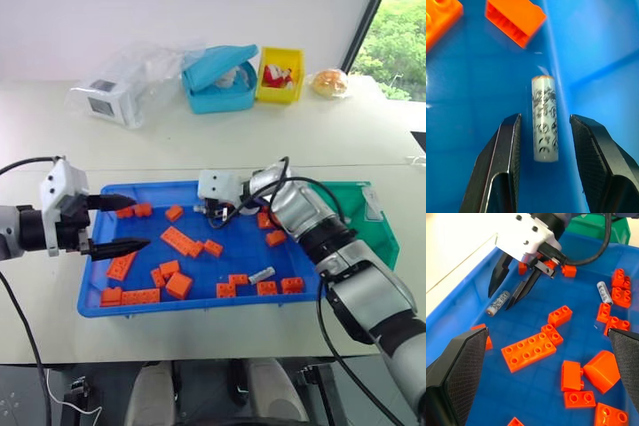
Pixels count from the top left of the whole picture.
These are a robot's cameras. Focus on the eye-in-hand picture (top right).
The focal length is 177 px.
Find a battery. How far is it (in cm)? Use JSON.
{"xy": [545, 118], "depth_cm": 9.5}
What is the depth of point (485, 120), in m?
0.098
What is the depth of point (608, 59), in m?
0.087
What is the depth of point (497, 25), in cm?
10.8
